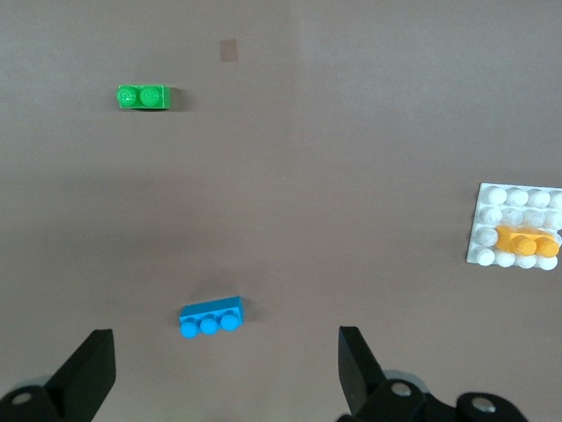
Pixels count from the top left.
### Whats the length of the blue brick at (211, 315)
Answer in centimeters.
9.9

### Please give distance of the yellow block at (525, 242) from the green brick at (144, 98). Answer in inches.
22.2

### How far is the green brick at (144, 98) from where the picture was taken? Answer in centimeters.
50.6

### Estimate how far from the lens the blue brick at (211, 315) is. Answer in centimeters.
58.0

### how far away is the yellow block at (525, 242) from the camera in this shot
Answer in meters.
0.527

